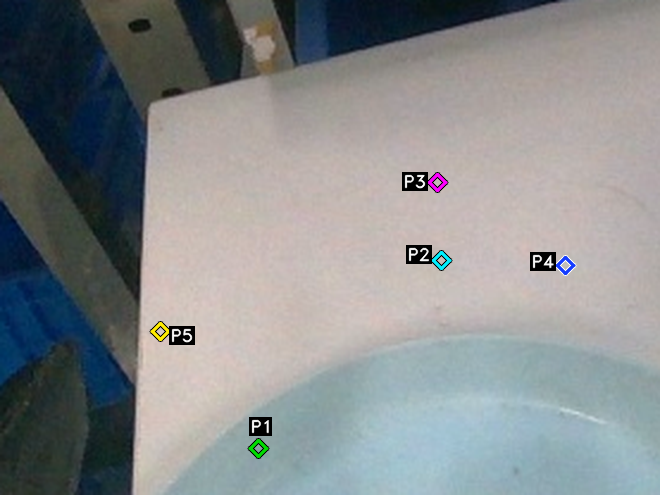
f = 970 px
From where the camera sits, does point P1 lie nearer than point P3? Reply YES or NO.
YES
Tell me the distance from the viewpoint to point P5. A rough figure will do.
310 mm
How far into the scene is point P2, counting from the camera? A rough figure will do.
303 mm
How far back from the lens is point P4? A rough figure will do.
291 mm
